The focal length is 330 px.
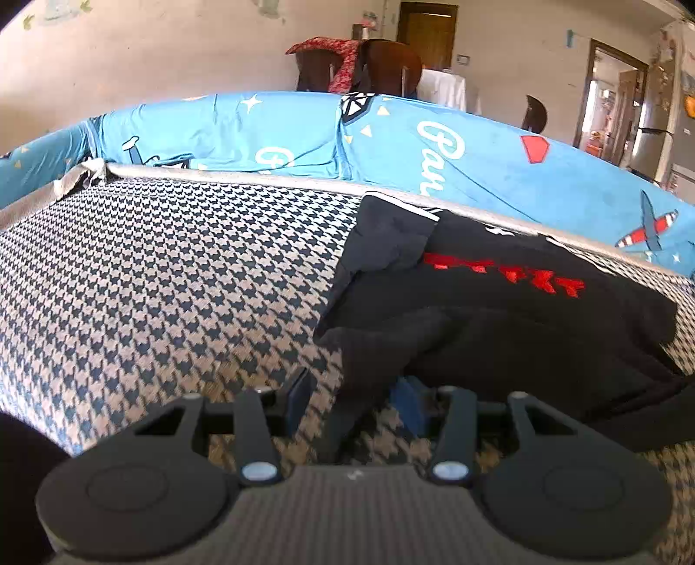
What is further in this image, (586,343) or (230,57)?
(230,57)

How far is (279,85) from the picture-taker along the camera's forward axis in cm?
160.1

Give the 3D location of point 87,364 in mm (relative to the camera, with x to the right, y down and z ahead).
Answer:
(-231, 56, 204)

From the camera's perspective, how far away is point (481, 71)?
3022 millimetres

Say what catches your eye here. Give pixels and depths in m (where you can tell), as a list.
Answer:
- blue printed cover (260, 139): 0.537 m
- houndstooth sofa seat (173, 283): 0.309 m
- black garment (499, 313)

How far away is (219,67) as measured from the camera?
1206 mm

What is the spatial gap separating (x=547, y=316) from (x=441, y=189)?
305mm

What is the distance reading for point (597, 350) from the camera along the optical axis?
257 millimetres

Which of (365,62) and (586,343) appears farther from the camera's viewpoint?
(365,62)

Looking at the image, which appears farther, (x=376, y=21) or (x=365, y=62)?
(x=376, y=21)

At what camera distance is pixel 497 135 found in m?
0.47

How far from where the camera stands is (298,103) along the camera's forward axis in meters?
0.51

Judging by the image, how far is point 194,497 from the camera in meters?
0.05

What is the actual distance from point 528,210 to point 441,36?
4133mm

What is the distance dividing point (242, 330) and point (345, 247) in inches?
5.95

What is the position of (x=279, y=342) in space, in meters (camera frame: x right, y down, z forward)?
(-0.062, 0.034, 0.259)

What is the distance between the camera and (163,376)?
213 millimetres

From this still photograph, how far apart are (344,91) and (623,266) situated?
1443mm
